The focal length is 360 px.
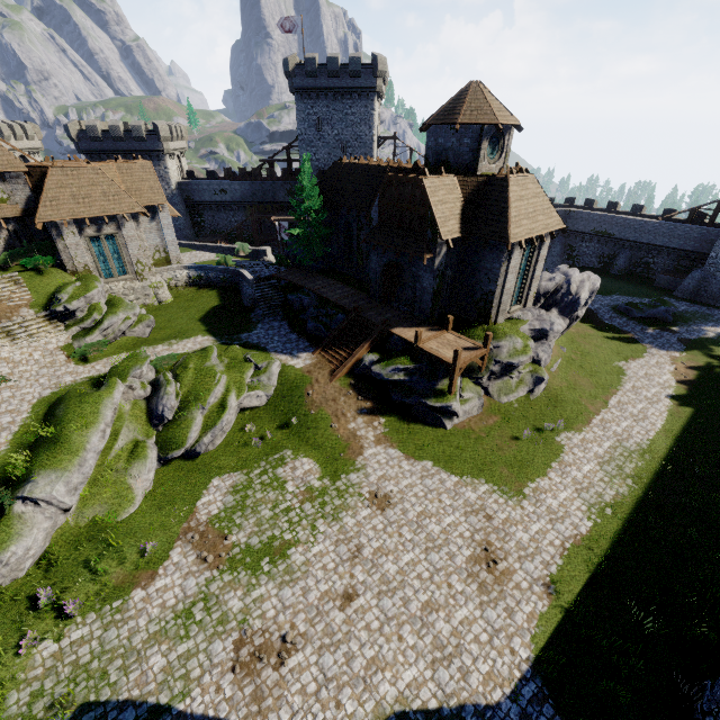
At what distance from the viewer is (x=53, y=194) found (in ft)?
85.3

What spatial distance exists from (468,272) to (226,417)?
1808 centimetres

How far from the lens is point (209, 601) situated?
1388cm

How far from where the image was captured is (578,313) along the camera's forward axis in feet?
92.8

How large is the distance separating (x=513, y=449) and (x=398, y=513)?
8089 mm

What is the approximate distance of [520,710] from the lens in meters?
11.5

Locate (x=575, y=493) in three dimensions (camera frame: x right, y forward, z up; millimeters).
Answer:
(10912, 18234, -6752)

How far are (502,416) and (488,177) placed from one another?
1518 centimetres

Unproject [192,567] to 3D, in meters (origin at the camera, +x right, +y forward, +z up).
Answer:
(-6.94, 14.95, -8.62)

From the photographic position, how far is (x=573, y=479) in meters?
18.9

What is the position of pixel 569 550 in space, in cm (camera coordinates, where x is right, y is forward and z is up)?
(912, 1565, -829)

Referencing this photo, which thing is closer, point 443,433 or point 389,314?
point 443,433

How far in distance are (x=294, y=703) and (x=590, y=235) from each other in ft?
189

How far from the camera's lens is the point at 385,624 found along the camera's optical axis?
1325cm

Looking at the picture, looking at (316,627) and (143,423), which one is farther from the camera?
(143,423)

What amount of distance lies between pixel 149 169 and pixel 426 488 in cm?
3494

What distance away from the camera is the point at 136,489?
57.5 ft

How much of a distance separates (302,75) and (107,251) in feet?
101

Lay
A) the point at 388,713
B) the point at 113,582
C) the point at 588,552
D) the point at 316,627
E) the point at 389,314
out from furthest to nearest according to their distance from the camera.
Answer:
the point at 389,314, the point at 588,552, the point at 113,582, the point at 316,627, the point at 388,713

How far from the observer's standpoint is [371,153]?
45844 mm

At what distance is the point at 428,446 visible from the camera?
67.2 ft

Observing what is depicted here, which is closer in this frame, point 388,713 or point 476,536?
point 388,713

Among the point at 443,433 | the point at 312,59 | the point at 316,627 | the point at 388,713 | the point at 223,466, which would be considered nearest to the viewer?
the point at 388,713
